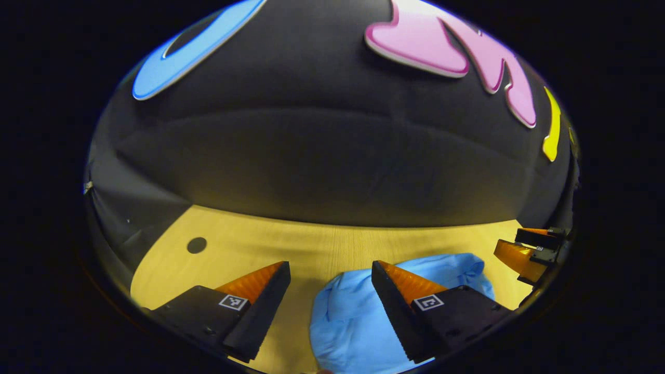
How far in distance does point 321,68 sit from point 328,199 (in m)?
0.196

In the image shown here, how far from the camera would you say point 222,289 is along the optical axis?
2.82 inches

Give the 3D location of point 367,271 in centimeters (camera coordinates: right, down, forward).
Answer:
(5.0, 14.6, 23.4)

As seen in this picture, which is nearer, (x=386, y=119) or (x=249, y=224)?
(x=386, y=119)

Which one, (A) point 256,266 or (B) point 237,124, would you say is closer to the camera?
(B) point 237,124

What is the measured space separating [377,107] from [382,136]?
0.037 m

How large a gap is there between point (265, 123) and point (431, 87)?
176 mm

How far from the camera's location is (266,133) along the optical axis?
0.162 m

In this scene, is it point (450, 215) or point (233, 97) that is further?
point (450, 215)

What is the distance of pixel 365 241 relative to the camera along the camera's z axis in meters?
0.297

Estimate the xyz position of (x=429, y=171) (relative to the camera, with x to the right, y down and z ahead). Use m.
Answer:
(0.121, -0.029, 0.193)

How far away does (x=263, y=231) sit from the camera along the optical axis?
0.983ft

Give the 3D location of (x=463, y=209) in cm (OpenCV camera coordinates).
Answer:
(25.1, 4.2, 25.8)

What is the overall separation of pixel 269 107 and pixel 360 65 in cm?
9.9

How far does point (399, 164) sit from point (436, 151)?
0.051 metres

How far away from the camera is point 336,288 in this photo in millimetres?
212

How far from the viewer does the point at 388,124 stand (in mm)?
152

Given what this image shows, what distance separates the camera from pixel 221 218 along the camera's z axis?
12.37 inches

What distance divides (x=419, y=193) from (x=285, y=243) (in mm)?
244

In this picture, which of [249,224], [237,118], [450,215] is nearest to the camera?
[237,118]

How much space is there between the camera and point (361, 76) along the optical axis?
0.115m

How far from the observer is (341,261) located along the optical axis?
0.846ft

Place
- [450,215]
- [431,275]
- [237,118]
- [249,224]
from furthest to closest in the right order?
[249,224], [450,215], [431,275], [237,118]
